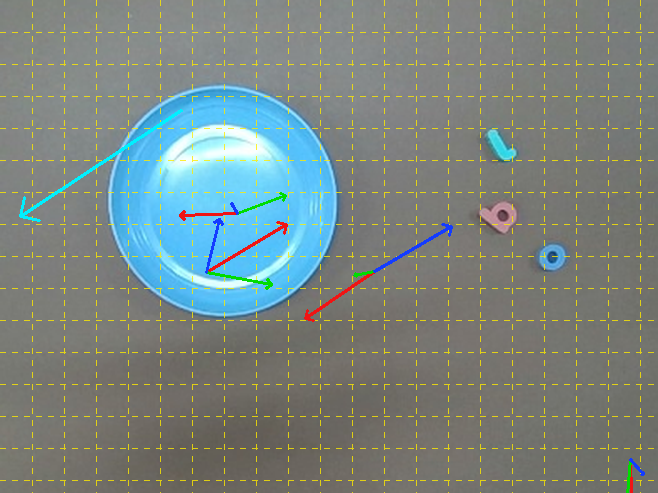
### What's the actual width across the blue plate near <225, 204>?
approximately 19.9 cm

